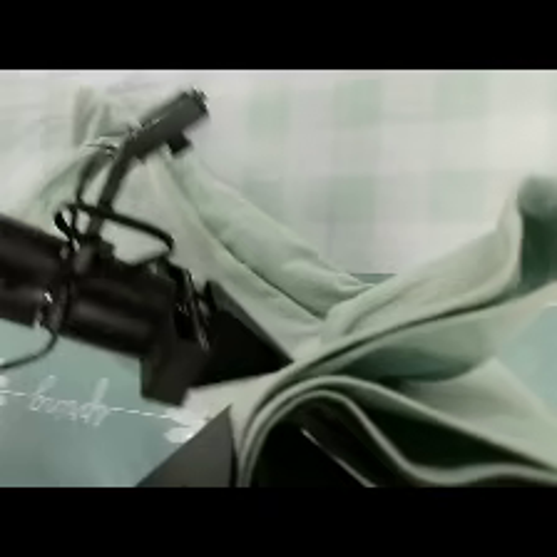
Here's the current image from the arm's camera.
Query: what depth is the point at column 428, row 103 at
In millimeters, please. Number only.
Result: 446
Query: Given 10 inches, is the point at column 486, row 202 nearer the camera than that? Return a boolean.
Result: false
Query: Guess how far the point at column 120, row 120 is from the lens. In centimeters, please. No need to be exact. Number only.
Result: 57
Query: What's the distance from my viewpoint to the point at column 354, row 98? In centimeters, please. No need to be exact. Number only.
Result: 47
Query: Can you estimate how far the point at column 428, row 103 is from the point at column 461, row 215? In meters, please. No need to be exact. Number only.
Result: 0.09
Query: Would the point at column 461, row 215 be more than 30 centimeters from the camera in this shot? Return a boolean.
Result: true
